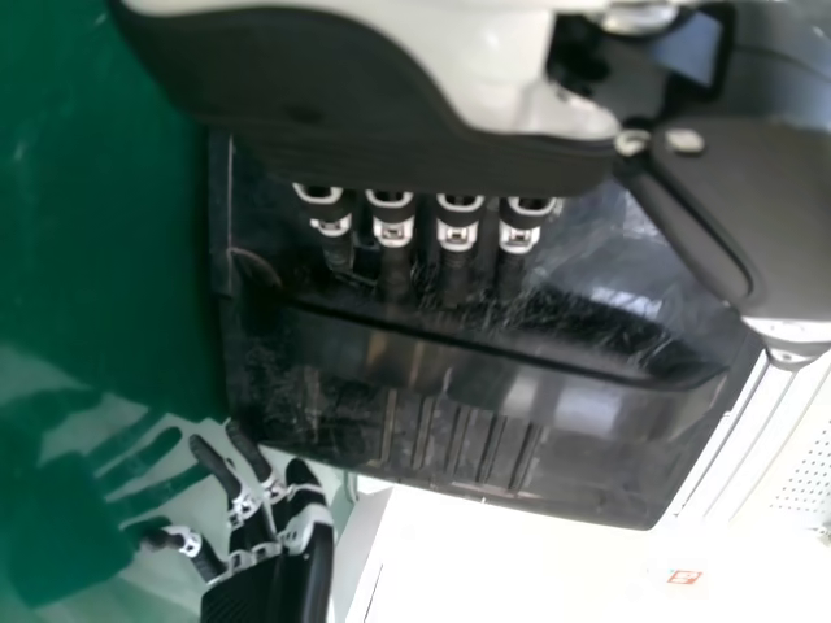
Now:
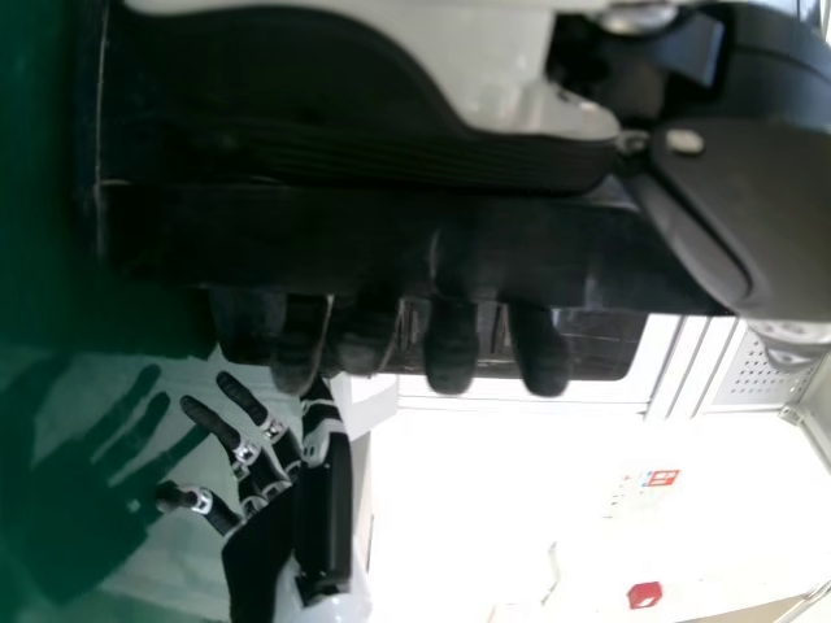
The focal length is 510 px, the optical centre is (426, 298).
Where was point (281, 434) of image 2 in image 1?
[281, 496]
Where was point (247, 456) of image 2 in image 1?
[244, 509]
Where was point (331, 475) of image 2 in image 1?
[310, 567]
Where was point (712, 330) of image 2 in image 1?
[763, 442]
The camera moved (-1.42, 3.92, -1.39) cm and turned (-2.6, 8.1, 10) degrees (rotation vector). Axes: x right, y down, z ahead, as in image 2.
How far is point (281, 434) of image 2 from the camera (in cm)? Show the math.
In image 1: (281, 496)
Lens distortion: too large to triangulate
Depth by eye ~ 26.1 cm
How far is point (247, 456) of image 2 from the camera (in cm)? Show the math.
In image 1: (244, 509)
Lens distortion: too large to triangulate
Depth by eye ~ 25.1 cm
